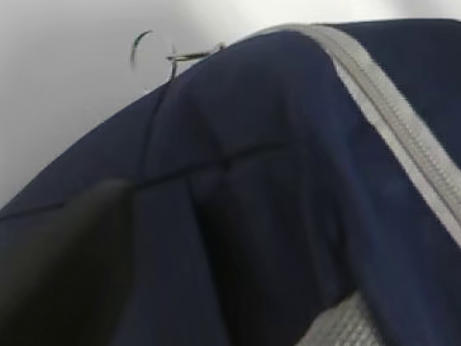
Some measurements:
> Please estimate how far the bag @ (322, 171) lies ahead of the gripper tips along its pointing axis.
41 mm
